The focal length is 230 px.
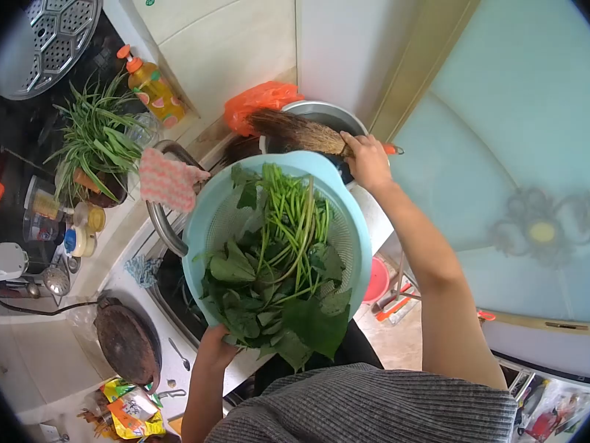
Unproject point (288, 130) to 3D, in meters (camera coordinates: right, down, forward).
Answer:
(-0.015, -0.196, 0.461)

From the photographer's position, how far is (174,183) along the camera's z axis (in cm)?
30.1

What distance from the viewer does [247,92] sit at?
0.515 meters

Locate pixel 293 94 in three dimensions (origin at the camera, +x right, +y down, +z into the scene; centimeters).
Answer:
(-0.8, -35.4, 56.5)

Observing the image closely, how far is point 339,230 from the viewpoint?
0.378 metres

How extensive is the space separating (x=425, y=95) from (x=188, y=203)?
1.543 ft

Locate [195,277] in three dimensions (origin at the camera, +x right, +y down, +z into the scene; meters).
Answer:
(-0.179, 0.100, 0.372)

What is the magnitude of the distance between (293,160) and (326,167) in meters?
0.050

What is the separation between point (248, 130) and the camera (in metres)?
0.544

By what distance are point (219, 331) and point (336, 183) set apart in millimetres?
293

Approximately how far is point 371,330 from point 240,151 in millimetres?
1219

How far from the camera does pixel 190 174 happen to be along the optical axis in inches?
13.13

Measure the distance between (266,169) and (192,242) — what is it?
17.9cm

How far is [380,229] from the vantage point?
633 mm

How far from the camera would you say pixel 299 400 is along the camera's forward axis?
20.5 cm

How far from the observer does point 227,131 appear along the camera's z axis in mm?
630

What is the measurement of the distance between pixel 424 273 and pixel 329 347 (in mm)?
180

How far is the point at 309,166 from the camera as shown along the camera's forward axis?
313mm
